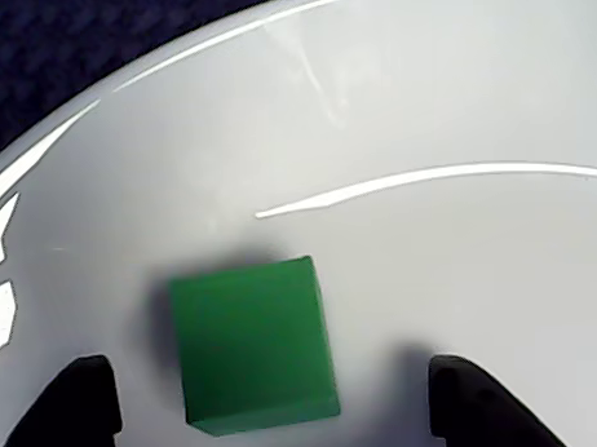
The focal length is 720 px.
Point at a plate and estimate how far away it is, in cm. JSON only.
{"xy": [469, 133], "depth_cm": 13.0}
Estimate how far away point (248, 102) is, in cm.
12.6
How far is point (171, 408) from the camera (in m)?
0.113
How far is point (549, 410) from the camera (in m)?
0.113
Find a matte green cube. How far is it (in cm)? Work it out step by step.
Location: (256, 366)
Endpoints: (180, 361), (326, 335)
Size in the image = √((326 − 180)² + (361 − 335)²) = 148 px
Real size ≈ 2.3 cm
Distance = focal length × real size / size in the image = 720 × 2.3 / 148 = 11.2 cm
